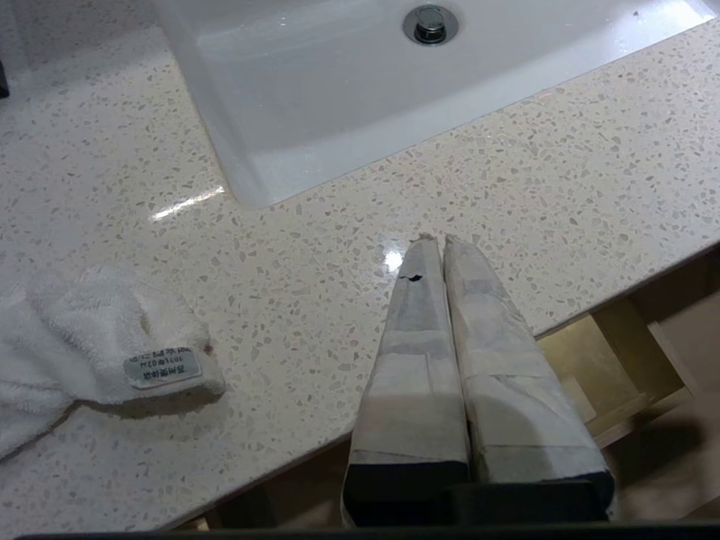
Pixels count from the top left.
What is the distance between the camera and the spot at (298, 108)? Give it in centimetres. 45.9 cm
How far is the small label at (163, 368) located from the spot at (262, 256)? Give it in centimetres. 8.0 cm
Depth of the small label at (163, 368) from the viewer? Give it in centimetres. 20.0 cm
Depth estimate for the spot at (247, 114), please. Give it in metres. 0.449 m
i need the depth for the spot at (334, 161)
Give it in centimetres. 43.2 cm
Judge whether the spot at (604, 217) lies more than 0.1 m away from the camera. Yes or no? Yes
